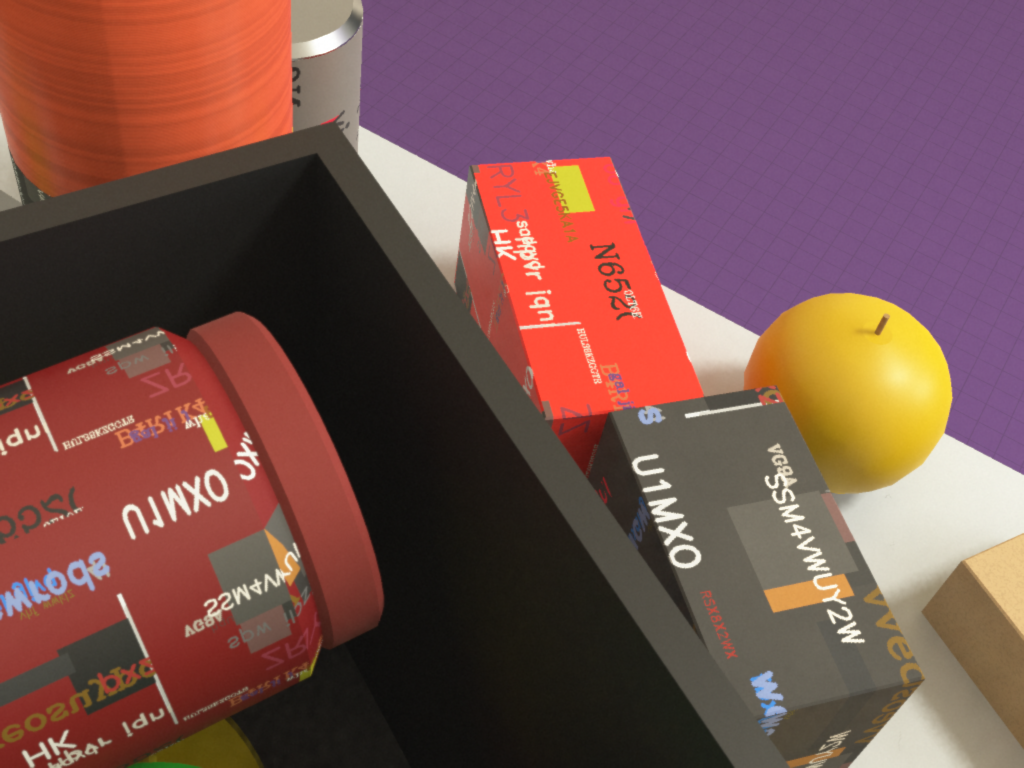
1. What is the distance between the camera and the spot at pixel 37,30 in inches?
12.9 inches
2. Estimate the distance between the camera and the jar @ 167,544. Give it in inches.
9.5 inches
3. Between the spot at pixel 217,549 and the box @ 569,295, what's closest to the camera?
The spot at pixel 217,549
